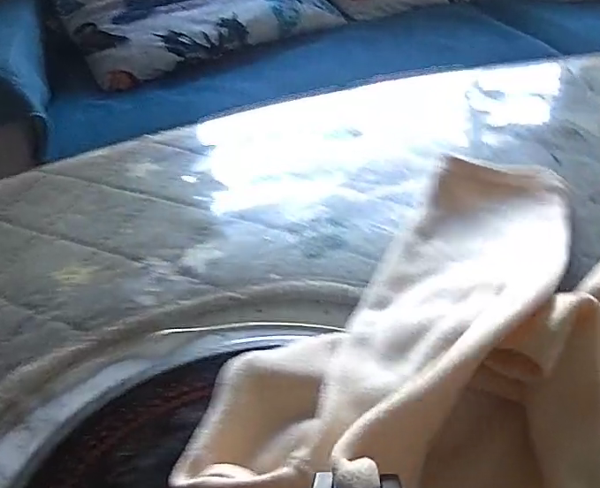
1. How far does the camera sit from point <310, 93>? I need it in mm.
Estimated at 1230 mm.
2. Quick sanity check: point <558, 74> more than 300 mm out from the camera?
yes
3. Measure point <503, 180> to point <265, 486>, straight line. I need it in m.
Roughly 0.225 m in a straight line.
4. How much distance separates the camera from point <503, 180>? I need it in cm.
The depth is 34.7 cm.
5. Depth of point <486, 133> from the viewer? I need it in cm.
It's roughly 42.0 cm from the lens.
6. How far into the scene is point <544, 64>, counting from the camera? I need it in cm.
Looks like 50.8 cm.
